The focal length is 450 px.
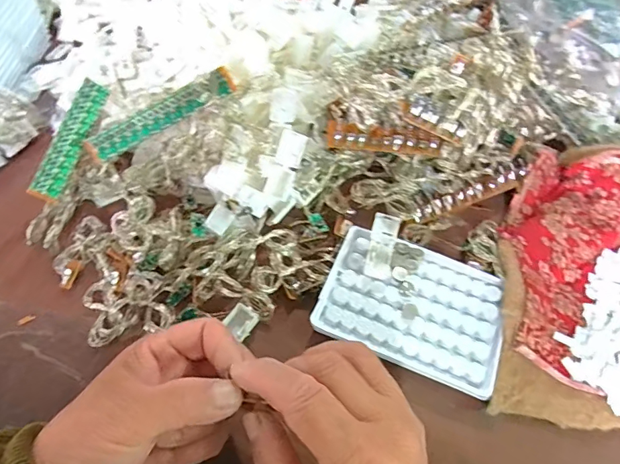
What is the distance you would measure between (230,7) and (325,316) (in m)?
0.346

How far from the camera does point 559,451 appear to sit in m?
0.292

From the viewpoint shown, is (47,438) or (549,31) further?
(549,31)

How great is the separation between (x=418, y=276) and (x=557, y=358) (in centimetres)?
10.9

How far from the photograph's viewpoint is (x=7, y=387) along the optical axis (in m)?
0.303

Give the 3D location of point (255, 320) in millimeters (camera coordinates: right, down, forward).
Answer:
(-39, 64, 325)

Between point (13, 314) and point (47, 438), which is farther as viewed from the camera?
point (13, 314)

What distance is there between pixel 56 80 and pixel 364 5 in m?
0.342

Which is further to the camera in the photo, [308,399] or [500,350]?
[500,350]

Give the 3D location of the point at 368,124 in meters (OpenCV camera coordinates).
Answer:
(0.046, -0.085, 0.354)

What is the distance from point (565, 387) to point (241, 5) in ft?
1.506

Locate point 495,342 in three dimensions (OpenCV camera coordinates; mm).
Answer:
(130, 78, 314)

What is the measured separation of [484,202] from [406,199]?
3.06 inches

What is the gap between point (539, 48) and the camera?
1.335 ft

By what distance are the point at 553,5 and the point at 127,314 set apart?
0.420 m

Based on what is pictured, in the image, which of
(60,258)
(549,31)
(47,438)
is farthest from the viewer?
(549,31)

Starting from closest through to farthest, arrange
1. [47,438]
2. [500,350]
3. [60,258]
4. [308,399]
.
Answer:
1. [308,399]
2. [47,438]
3. [500,350]
4. [60,258]

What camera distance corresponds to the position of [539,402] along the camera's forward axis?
0.300 m

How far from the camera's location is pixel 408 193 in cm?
37.8

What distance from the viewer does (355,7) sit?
51.6 cm

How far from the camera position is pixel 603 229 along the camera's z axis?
345mm

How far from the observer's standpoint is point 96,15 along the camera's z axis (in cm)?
50.0

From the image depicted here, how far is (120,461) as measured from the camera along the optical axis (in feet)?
0.681
